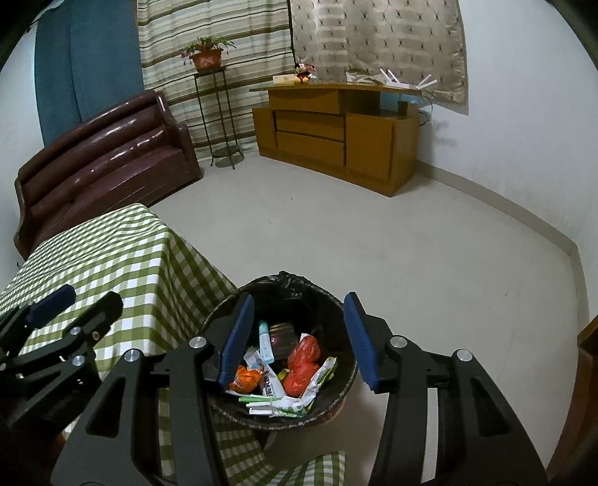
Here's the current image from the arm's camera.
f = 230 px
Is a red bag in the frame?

Yes

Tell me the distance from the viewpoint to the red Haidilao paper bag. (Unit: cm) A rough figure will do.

This image doesn't seem to have a red Haidilao paper bag in it.

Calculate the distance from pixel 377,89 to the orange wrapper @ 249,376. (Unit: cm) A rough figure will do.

126 cm

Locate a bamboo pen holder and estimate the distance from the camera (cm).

I can't see the bamboo pen holder here.

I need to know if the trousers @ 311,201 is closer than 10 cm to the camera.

I don't see the trousers anywhere in the frame.

